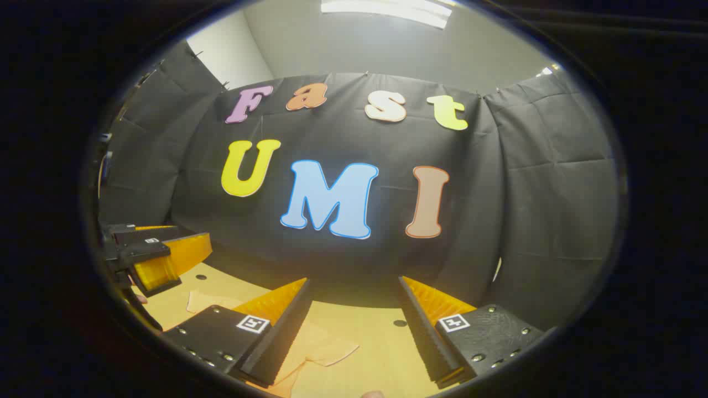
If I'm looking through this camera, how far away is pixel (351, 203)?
~24.3 inches

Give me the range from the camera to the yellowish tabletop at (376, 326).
~18.3 inches

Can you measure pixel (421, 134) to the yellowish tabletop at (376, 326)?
~32.8 inches

